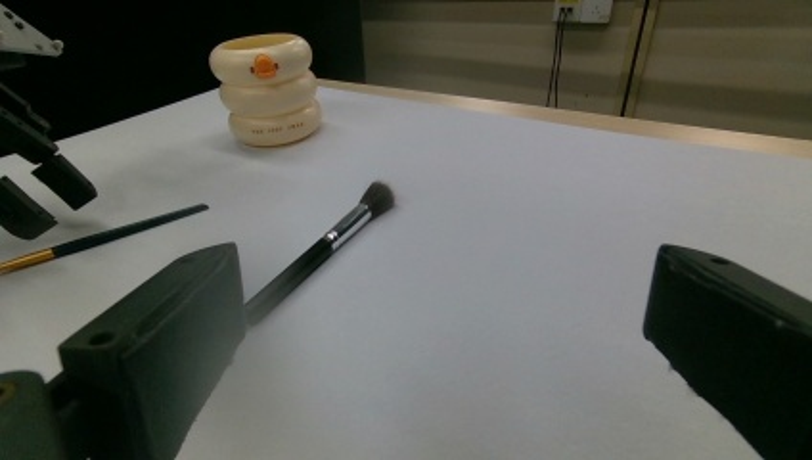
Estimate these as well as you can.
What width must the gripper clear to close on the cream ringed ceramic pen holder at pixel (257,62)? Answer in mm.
97 millimetres
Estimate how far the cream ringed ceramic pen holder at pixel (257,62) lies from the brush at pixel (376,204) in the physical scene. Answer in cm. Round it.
20 centimetres
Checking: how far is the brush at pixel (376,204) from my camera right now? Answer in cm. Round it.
31 centimetres
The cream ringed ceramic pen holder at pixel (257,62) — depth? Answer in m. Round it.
0.39 metres
